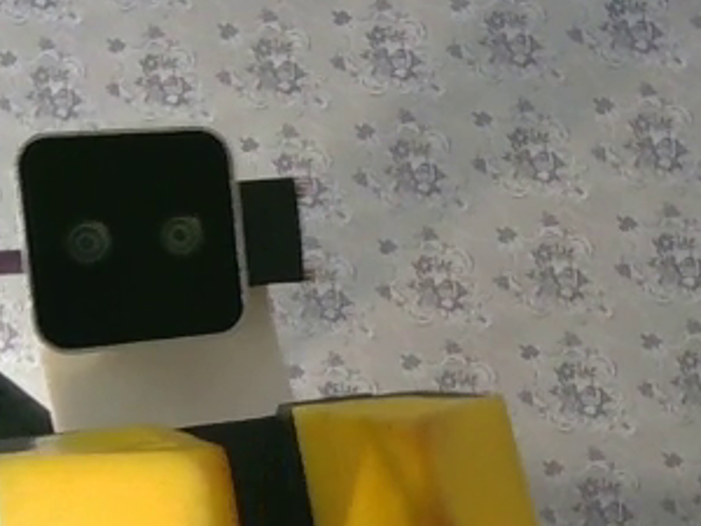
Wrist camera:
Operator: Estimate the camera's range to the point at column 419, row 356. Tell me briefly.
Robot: About 659 mm.
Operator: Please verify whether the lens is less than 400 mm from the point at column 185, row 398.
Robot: yes
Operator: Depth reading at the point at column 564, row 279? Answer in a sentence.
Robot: The depth is 655 mm.
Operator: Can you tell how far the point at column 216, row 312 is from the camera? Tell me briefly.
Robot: Roughly 172 mm from the viewpoint.
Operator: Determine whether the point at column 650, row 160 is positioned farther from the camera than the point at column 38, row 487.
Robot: yes
